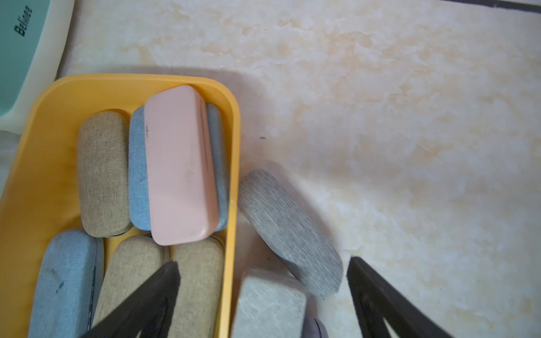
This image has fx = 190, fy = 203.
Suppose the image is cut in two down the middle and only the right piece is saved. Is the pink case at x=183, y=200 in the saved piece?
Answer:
no
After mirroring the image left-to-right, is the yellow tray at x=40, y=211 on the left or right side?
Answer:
right
